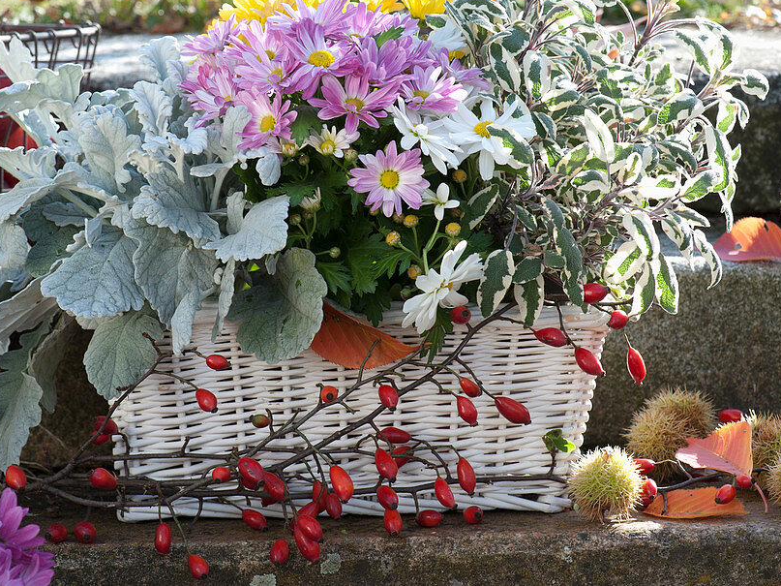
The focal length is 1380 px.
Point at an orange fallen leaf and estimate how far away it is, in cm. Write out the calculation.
Pixel: (355, 342)
Edges: (318, 331), (405, 355)
Apparent span = √((405 - 318)² + (355 - 331)²) = 90 px
Physical span ≈ 6.2 cm
Depth = focal length · physical span / apparent span = 1380 · 6.2 / 90 = 95.1 cm
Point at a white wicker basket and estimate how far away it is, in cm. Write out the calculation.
Pixel: (413, 414)
Edges: (124, 430), (587, 405)
Apparent span = √((587 - 124)² + (430 - 405)²) = 464 px
Physical span ≈ 33.0 cm
Depth = focal length · physical span / apparent span = 1380 · 33.0 / 464 = 98.1 cm
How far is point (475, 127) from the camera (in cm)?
90.2
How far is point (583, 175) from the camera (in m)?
0.905
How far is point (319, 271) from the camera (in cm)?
93.2
